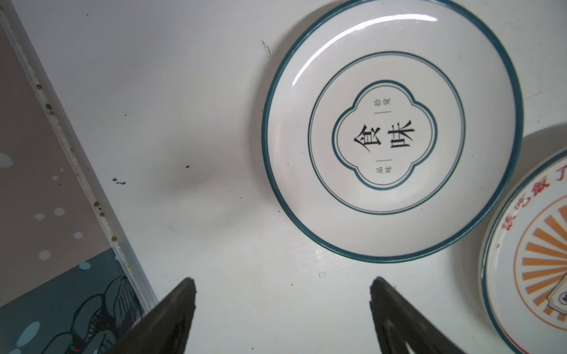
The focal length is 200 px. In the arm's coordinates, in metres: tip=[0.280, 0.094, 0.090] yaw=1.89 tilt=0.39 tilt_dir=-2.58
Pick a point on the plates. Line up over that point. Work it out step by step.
Plates: pixel (393, 131)
Going straight down, the gripper lands at: (289, 227)
Gap right in the image ~ 0.082 m
Gap up in the image ~ 0.076 m
Image right, in the arm's axes = (cos(yaw), sin(yaw)) = (cos(1.89), sin(1.89)) = (-0.314, 0.949)
Image up, in the arm's axes = (-sin(yaw), cos(yaw)) = (-0.949, -0.314)
Move = gap right * image right + gap up * image up = 0.082 * (-0.314, 0.949) + 0.076 * (-0.949, -0.314) = (-0.098, 0.054) m
New position = tip + move = (0.280, 0.094) + (-0.098, 0.054) = (0.182, 0.148) m
Distance to move = sqrt((-0.098)**2 + 0.054**2) = 0.112 m
Lined up before moving (within 0.02 m)? 0.112 >= 0.02, so no
